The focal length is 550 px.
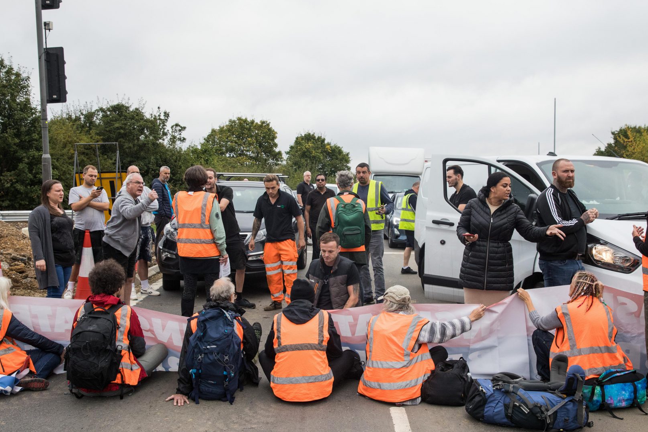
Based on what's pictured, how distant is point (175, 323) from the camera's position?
17.3 ft

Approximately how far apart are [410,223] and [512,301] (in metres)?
5.18

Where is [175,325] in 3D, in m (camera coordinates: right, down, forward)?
(-1.41, 1.04, 5.28)

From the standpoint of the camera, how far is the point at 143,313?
17.6 feet

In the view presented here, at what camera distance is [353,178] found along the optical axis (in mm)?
7604

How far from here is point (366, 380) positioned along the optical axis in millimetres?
4623

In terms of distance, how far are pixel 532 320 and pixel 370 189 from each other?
410cm

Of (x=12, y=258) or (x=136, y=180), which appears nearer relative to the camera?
(x=136, y=180)

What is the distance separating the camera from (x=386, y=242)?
17771 millimetres

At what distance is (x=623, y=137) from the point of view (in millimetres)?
46943

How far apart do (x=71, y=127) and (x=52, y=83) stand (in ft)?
71.4

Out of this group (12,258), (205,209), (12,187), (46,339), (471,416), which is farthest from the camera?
(12,187)

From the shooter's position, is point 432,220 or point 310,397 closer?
point 310,397

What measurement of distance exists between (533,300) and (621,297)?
0.78 m

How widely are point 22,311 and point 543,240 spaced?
5155mm

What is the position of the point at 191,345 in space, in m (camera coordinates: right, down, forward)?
(-1.10, 1.08, 4.60)

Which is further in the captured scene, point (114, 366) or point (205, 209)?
point (205, 209)

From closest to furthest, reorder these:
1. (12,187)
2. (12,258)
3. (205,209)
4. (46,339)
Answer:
(46,339) → (205,209) → (12,258) → (12,187)

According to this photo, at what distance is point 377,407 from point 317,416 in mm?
516

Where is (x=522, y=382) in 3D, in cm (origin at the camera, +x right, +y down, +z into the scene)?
(154, 129, 419)

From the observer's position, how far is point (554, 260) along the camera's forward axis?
17.4 feet

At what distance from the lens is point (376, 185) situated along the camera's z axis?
8474 millimetres

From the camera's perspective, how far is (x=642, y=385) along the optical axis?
4.34 metres
